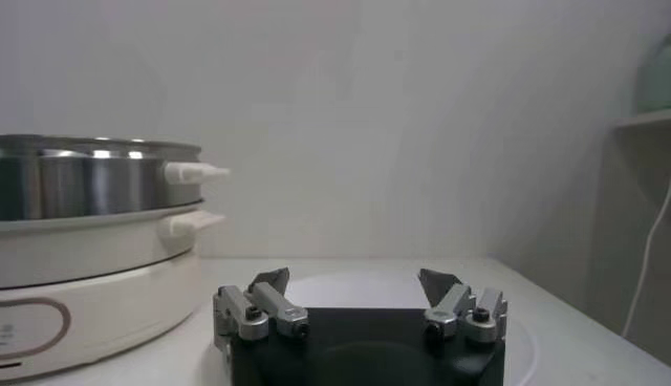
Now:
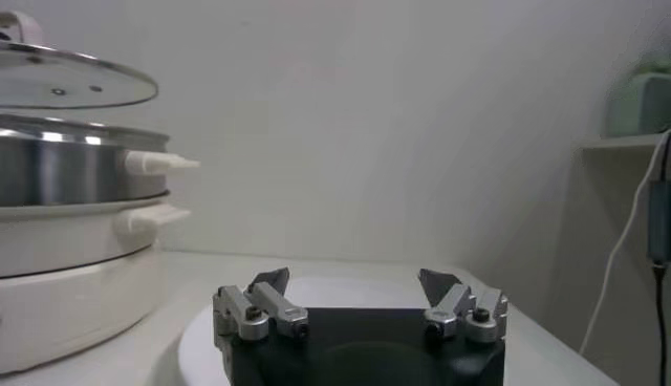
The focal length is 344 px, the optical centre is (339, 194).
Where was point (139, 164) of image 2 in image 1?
[177, 174]
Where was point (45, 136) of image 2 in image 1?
[96, 154]
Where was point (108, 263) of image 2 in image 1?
[155, 266]
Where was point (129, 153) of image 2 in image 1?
[167, 165]
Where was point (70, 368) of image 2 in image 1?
[129, 361]
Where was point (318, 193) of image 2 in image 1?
[343, 193]
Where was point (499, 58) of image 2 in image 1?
[516, 44]
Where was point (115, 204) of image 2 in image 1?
[158, 211]
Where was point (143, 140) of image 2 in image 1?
[178, 151]
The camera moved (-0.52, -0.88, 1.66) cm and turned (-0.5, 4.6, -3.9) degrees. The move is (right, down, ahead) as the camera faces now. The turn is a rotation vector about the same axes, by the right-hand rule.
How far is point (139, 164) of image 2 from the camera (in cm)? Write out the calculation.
In image 1: (177, 174)
Lens distortion: small
With the camera's turn undone = (177, 174) rotated by (0.5, -4.6, 3.9) degrees = (144, 158)
Disparity in y = 158 - 164 = -6 px, too small to triangulate
Depth by eye ~ 34.1 cm
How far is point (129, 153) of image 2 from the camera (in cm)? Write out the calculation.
In image 1: (167, 165)
Lens distortion: small
With the camera's turn undone = (167, 165) rotated by (0.5, -4.6, 3.9) degrees = (133, 147)
Disparity in y = 147 - 153 = -6 px, too small to triangulate
Depth by eye ~ 34.3 cm
